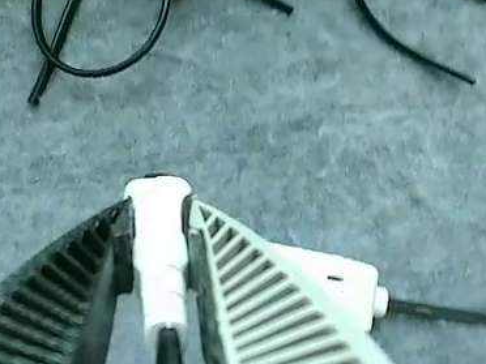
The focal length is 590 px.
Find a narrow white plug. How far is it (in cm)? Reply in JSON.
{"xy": [157, 198], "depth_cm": 13.7}
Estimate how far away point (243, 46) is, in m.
0.268
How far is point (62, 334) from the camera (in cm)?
9.1
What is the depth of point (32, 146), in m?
0.258
